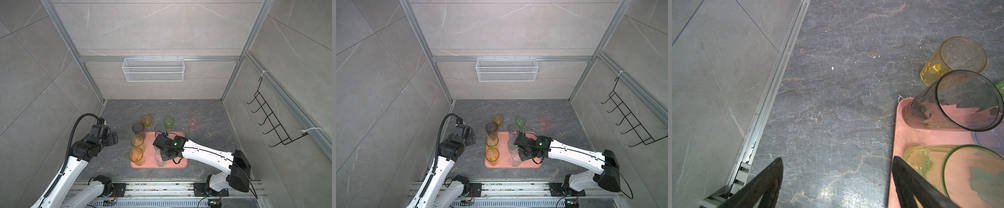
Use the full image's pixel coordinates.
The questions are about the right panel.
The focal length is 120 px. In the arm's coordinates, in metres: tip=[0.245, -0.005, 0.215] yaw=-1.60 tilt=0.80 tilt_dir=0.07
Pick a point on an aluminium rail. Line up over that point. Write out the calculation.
Aluminium rail: pixel (772, 93)
Going straight down, the gripper lands at: (844, 150)
Offset right in the image ≈ -0.216 m
Offset up in the image ≈ 0.149 m
Image right, in the arm's axes = (cos(yaw), sin(yaw)) = (cos(-1.60), sin(-1.60)) = (-0.029, -1.000)
Image up, in the arm's axes = (-sin(yaw), cos(yaw)) = (1.000, -0.029)
Move = offset right × image right + offset up × image up = -0.216 × (-0.029, -1.000) + 0.149 × (1.000, -0.029) = (0.155, 0.212) m
Target = tip + move = (0.245, -0.005) + (0.155, 0.212) = (0.400, 0.207) m
Length of the move = √(0.155² + 0.212²) = 0.263 m
Lined up to begin with (within 0.02 m)? 0.263 ≥ 0.02, so no
